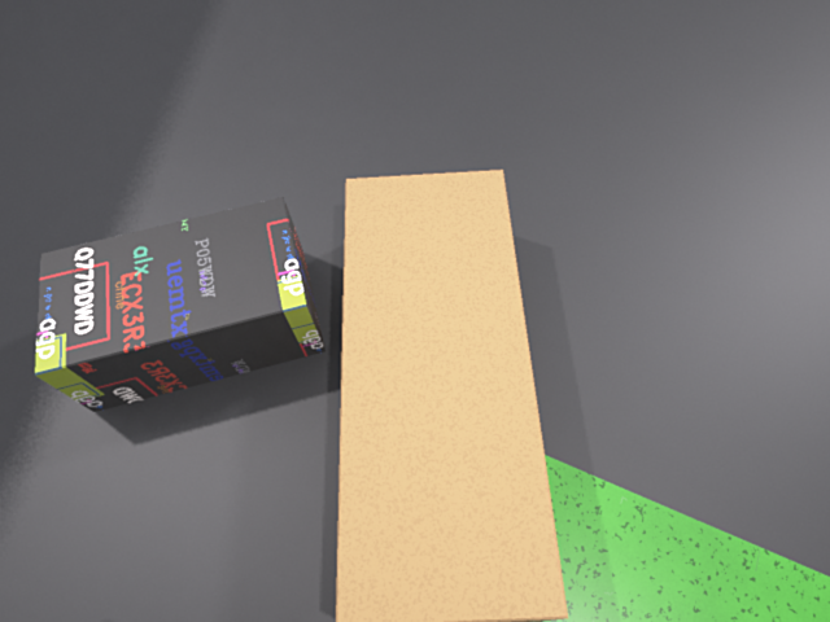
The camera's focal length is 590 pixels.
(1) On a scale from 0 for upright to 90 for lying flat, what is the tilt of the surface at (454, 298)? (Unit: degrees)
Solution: Around 90°.
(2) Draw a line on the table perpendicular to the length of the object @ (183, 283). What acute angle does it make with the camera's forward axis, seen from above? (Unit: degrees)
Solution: Around 15°.
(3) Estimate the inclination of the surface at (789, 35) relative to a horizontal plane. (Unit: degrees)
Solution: Around 0°.
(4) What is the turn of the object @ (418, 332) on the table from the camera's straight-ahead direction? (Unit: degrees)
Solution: Around 2°.
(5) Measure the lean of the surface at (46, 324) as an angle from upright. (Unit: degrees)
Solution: Around 90°.
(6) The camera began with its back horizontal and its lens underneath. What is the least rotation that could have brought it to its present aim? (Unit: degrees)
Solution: Around 29°.
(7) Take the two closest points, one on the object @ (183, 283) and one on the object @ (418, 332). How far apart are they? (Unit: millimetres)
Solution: Around 18 mm.
